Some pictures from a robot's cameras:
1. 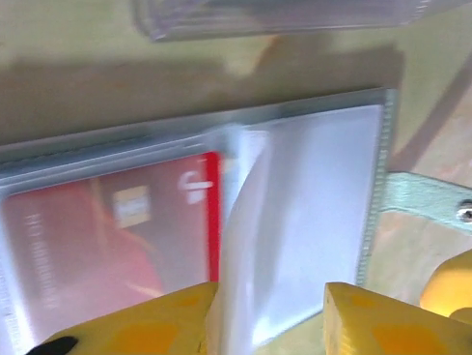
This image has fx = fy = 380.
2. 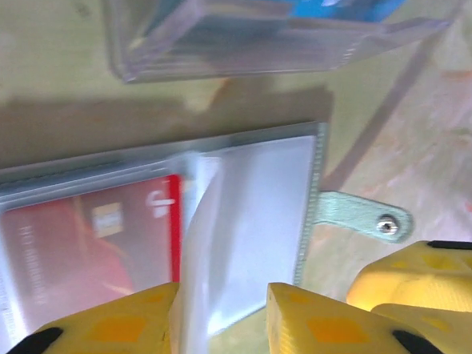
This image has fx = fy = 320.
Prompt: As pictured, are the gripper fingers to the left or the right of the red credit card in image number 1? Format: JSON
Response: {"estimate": "right"}

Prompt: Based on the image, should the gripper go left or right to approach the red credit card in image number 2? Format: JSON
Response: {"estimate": "left"}

